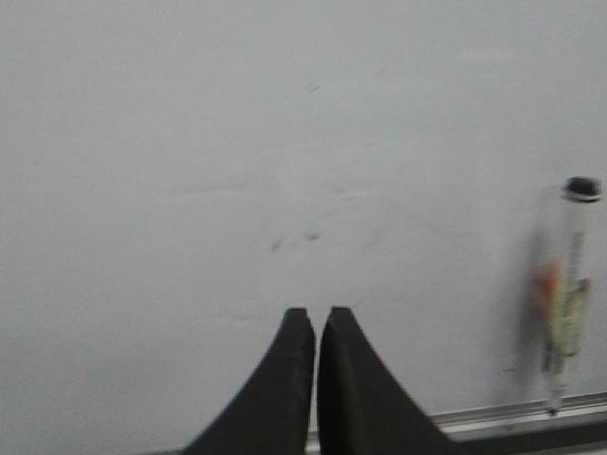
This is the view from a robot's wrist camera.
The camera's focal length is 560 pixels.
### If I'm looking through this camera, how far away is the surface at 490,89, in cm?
25.0 centimeters

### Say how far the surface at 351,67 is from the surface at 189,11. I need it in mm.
72 millimeters

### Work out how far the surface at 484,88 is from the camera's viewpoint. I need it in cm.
25.0 centimeters

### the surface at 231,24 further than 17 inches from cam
nope

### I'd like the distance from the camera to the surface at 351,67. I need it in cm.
24.1 centimeters

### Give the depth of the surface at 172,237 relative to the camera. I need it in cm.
25.5 centimeters

